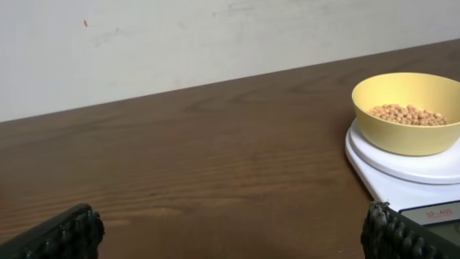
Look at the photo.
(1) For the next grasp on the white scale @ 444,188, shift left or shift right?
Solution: Right
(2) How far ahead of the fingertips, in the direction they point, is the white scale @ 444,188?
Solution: 13.7 cm
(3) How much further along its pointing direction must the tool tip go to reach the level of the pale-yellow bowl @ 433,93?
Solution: 23.8 cm
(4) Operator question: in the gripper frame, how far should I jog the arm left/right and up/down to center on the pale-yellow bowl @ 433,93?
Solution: Right: 23.2 cm; down: 3.9 cm
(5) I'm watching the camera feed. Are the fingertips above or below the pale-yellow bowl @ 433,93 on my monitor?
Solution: Below
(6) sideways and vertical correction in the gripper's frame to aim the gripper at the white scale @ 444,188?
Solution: Right: 19.8 cm; down: 9.7 cm
